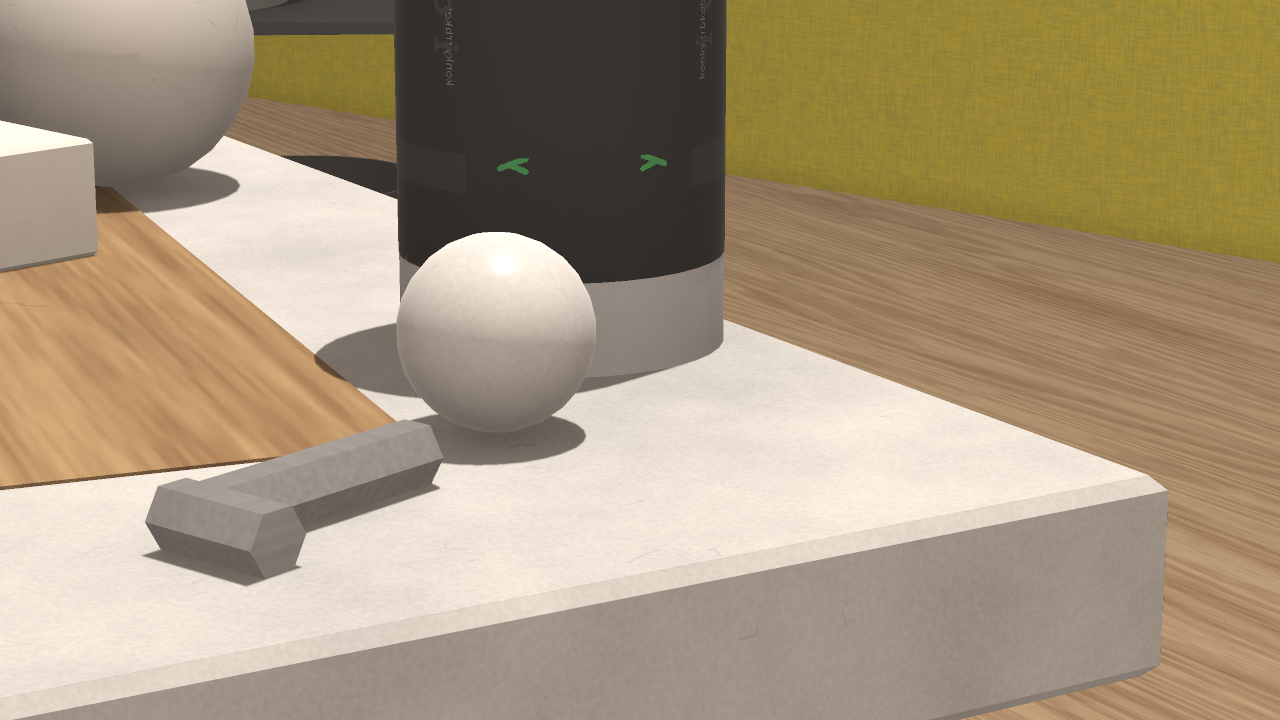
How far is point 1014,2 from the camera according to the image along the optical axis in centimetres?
387.2

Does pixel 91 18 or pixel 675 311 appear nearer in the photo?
pixel 675 311

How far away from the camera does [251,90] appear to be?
194.95 inches

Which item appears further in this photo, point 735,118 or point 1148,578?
point 735,118

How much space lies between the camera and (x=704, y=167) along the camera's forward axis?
45.4 cm

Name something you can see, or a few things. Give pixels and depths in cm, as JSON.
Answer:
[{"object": "hex key", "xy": [289, 497], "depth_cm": 37.0}]

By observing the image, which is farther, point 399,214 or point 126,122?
point 126,122

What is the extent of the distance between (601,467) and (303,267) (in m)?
0.140

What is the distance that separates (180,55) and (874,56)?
3518 mm

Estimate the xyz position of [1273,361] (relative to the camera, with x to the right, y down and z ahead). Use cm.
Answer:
(69.8, 0.2, 318.8)

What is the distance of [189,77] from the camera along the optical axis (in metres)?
0.574

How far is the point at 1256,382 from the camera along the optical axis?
3.100 m

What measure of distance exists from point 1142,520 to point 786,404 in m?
0.062

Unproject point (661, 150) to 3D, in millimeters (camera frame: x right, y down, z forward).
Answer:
(3, -32, 446)

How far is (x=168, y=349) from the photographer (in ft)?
1.525

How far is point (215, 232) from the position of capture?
55.7cm

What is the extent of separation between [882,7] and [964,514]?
3.685 meters

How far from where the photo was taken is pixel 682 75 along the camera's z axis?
44.6 cm
